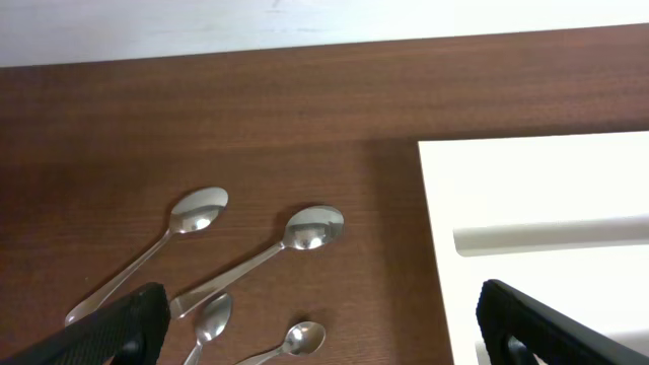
Q: How far is the shiny metal spoon at pixel (215, 315) displaced vertically from the end effector's aim, in the end effector frame in centimetres?
A: Down 17.3 cm.
Q: How far must the arm move sideways so the gripper is aligned with the shiny metal spoon at pixel (215, 315) in centimetres?
A: Left 10.2 cm.
Q: How far must I push the gripper forward so the fingertips line up with the shiny metal spoon at pixel (215, 315) in centimetres?
A: 14.8 cm.
